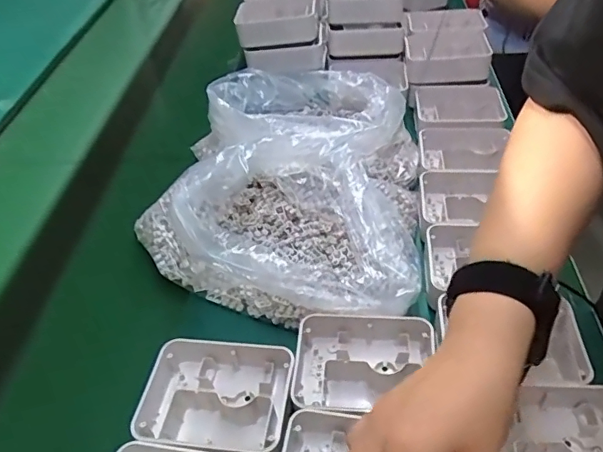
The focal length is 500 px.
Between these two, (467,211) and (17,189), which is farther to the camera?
(17,189)

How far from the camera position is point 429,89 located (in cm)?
75.0

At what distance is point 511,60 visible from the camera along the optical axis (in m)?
1.031

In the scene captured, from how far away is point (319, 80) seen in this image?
2.559 feet

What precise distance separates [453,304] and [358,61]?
608 millimetres

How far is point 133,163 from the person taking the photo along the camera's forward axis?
0.789 metres

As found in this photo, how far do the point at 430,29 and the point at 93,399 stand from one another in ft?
2.309

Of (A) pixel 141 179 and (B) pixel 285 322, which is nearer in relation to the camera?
(B) pixel 285 322

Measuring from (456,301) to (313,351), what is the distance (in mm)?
229

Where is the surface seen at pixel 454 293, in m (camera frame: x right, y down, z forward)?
(0.093, 0.041, 0.299)

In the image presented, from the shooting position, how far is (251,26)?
768 millimetres

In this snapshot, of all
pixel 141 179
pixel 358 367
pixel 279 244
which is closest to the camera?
pixel 358 367

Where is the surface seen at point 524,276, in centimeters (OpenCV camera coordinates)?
(12.6, 2.8, 27.5)

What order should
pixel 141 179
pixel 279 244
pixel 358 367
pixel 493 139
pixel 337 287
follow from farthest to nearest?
pixel 141 179 > pixel 493 139 > pixel 279 244 > pixel 337 287 > pixel 358 367

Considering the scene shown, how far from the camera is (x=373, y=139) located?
2.092 feet

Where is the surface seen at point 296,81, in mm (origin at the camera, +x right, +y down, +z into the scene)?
(-6, -221, 776)

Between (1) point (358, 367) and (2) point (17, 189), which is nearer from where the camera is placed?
(1) point (358, 367)

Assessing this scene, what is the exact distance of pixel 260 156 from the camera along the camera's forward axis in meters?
0.546

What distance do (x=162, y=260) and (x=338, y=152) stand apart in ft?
0.777

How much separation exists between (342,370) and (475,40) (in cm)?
56.6

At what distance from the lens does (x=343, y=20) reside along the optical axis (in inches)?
31.96

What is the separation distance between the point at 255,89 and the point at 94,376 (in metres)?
0.441

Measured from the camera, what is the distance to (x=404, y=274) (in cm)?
49.7
